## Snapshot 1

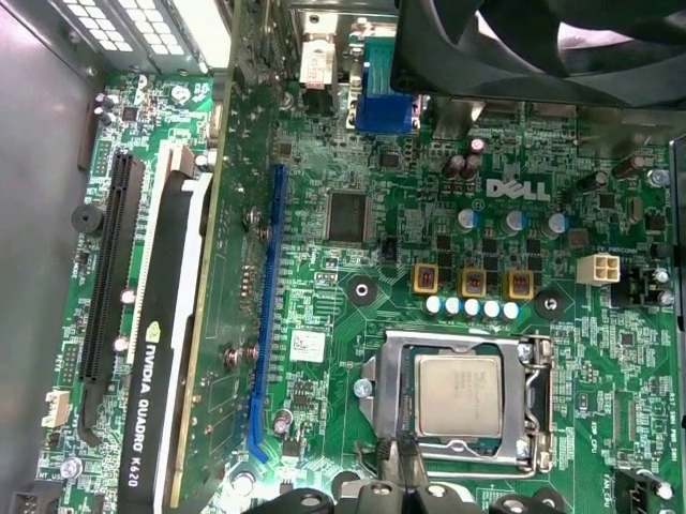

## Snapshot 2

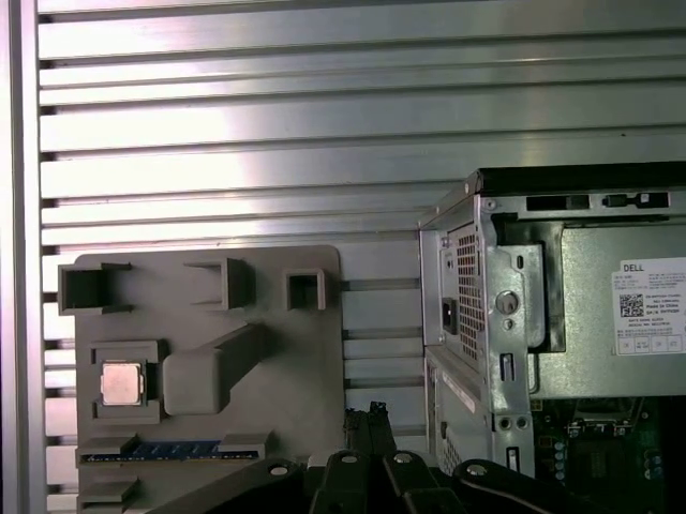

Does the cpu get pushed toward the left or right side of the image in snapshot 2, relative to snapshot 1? left
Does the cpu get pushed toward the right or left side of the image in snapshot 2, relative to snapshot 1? left
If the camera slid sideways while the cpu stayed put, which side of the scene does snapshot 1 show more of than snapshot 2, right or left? left
